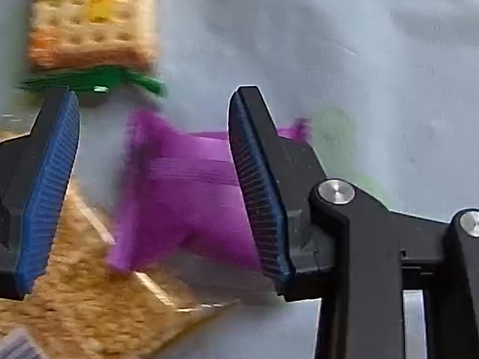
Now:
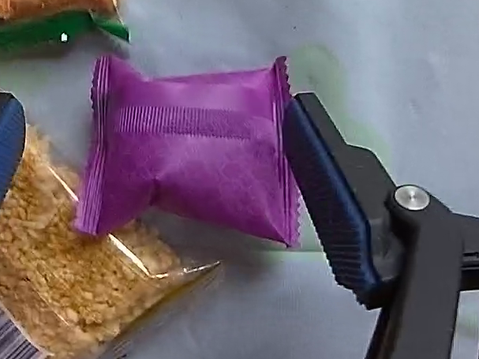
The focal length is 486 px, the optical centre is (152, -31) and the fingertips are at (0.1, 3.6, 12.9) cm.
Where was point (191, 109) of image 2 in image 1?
[220, 162]
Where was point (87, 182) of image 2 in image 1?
[119, 224]
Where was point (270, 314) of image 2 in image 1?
[277, 349]
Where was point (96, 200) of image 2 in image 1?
[130, 238]
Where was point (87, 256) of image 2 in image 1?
[115, 290]
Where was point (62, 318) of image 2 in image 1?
[85, 347]
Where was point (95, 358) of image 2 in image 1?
out of view
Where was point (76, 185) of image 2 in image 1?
[107, 226]
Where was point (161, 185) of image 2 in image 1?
[194, 228]
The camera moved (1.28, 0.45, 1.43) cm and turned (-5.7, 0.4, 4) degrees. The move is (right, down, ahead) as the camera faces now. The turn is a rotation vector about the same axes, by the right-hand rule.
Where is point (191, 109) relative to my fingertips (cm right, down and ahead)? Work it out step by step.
Same point in image 1: (220, 162)
Lens distortion: too large to triangulate
Depth by eye: about 12.7 cm
Right of the camera: about 1.1 cm
Down from the camera: about 3.8 cm
Offset = (right, down, depth) - fingertips = (1.1, 3.8, 12.7) - (0.1, 3.6, 12.9) = (1.0, 0.2, -0.2) cm
If I closed now, would that point be between the fingertips? yes
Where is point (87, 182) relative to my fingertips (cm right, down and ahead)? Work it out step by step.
Same point in image 1: (119, 224)
Lens distortion: too large to triangulate
Depth by eye: about 12.9 cm
Right of the camera: about -1.9 cm
Down from the camera: about 6.1 cm
Offset = (right, down, depth) - fingertips = (-1.9, 6.1, 12.9) - (0.1, 3.6, 12.9) = (-2.0, 2.5, 0.0) cm
If I closed now, would that point be between the fingertips? no
